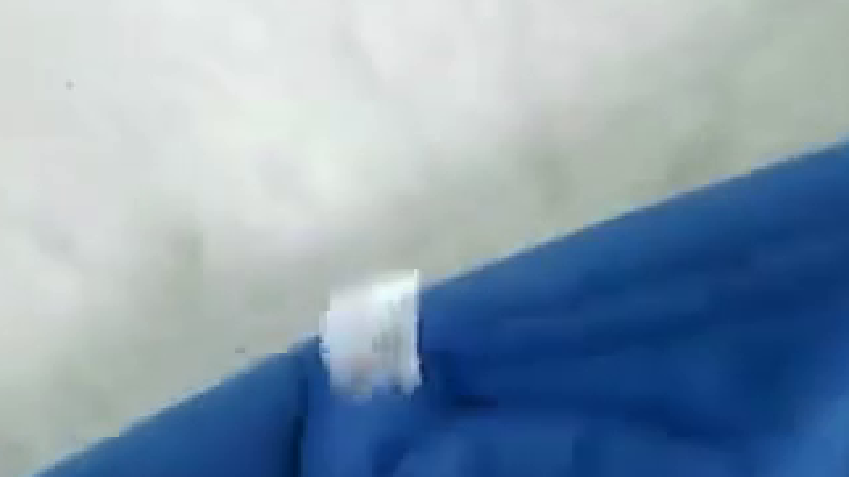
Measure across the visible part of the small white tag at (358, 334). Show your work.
Actual size ≈ 1.1 cm
Edge pixels: (322, 334), (417, 334)
Size in the image = 417 - 322 = 95 px
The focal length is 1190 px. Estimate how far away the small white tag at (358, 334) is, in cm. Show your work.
Depth = focal length × actual size / size in the image = 1190 × 1.1 / 95 = 13.8 cm
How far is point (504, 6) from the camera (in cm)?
15.7
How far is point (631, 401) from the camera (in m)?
0.139
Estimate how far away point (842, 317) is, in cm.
13.5
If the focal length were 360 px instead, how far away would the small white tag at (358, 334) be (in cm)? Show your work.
Depth = focal length × actual size / size in the image = 360 × 1.1 / 95 = 4.2 cm
